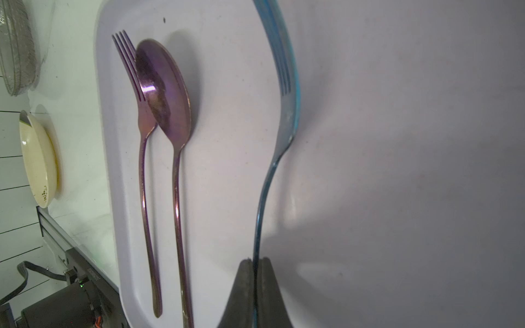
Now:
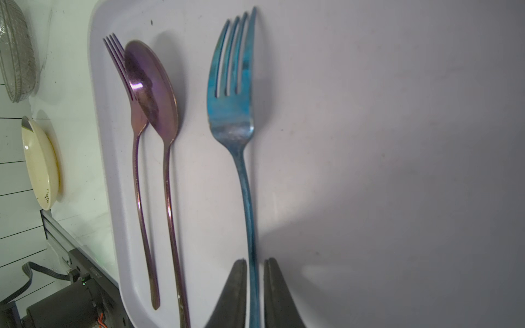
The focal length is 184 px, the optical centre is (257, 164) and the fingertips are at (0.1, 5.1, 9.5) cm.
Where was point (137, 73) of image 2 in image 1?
[149, 73]
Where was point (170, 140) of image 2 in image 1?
[181, 145]
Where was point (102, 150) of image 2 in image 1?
[106, 150]
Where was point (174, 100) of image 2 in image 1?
[188, 104]
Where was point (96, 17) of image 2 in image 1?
[105, 11]
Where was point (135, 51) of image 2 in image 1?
[148, 51]
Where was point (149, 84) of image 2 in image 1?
[161, 86]
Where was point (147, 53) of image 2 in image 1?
[162, 53]
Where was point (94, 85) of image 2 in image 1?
[100, 83]
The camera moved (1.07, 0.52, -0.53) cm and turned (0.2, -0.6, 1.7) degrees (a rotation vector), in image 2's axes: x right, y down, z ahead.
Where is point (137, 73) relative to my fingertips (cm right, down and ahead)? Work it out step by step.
In image 1: (149, 73)
Lens distortion: small
With the camera's turn undone = (149, 73) rotated by (-0.2, 0.6, -1.7) degrees = (149, 78)
Disparity in x = 149 - 137 = 12 px
Pixels from centre = 149 - 257 = -108 px
Depth = (focal length * move right - pixels from centre * move ahead) / disparity = (184 * 1.07 - (-108) * (-0.53)) / 12 = (196.88 - 57.24) / 12 = 139.64 / 12 = 11.6 cm
Right of the camera ~ -7.5 cm
Down from the camera ~ -5.4 cm
From the fingertips = (right, down, depth) - fingertips = (-7.5, -5.4, 11.6) - (0.1, 5.1, 9.5) = (-7.6, -10.5, 2.1) cm
Between the fingers? no
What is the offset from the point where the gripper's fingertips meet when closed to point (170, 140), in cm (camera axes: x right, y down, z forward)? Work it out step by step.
In image 1: (181, 145)
Lens distortion: small
With the camera's turn undone = (181, 145) rotated by (-0.2, 0.6, -1.7) degrees = (183, 148)
Disparity in x = 183 - 170 = 13 px
Pixels from centre = 183 - 257 = -74 px
Depth = (focal length * move right - pixels from centre * move ahead) / disparity = (184 * 1.07 - (-74) * (-0.53)) / 13 = (196.88 - 39.22) / 13 = 157.66 / 13 = 12.1 cm
Right of the camera = (x - centre x) * depth / focal length = (170 - 257) * 12.1 / 184 = -5.7 cm
Down from the camera = (y - centre y) * depth / focal length = (140 - 164) * 12.1 / 184 = -1.6 cm
From the fingertips = (right, down, depth) - fingertips = (-5.7, -1.6, 12.1) - (0.1, 5.1, 9.5) = (-5.8, -6.7, 2.6) cm
Between the fingers? no
